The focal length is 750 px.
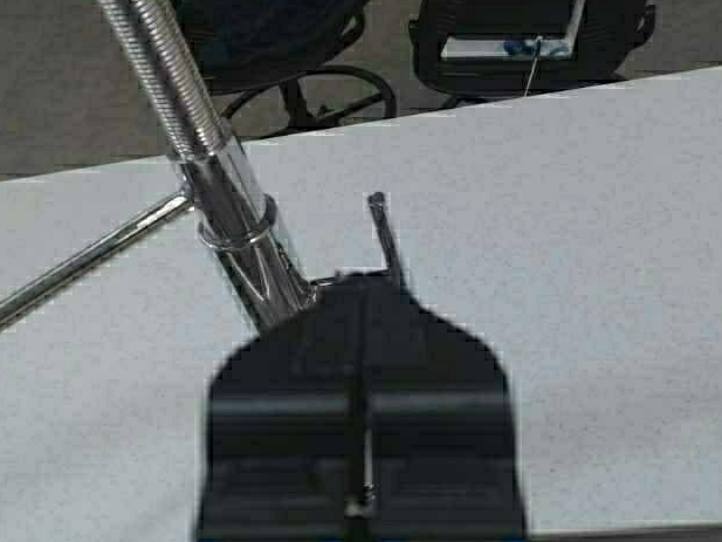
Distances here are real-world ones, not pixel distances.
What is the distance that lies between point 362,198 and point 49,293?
44.9cm

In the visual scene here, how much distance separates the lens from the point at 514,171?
725mm

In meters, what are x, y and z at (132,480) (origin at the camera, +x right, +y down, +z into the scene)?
(-0.172, 0.159, 0.581)

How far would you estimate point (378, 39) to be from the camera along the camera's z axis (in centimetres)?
250.7

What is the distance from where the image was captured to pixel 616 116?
2.443 ft

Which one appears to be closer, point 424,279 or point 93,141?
point 424,279

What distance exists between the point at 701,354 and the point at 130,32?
0.452 metres

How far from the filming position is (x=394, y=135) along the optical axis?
0.808m

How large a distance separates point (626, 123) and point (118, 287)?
52.2 cm

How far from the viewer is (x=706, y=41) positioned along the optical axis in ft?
6.882

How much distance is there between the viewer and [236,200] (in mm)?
331

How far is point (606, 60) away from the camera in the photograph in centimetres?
134.0

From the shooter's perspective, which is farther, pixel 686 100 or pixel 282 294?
pixel 686 100

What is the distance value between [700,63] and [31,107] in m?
2.237

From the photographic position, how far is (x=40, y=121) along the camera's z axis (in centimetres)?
264.7

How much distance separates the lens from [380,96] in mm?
1979

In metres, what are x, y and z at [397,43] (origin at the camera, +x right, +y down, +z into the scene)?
(0.119, -0.748, 2.453)

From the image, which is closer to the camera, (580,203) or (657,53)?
(580,203)

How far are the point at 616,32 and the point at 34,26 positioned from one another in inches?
105.24

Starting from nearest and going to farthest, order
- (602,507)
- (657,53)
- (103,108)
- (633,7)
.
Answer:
(602,507) → (633,7) → (657,53) → (103,108)

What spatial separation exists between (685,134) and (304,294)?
488mm

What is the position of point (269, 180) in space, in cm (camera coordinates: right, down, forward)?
(-9.7, -9.6, 80.2)

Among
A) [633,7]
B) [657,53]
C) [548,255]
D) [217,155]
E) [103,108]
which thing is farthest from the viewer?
[103,108]
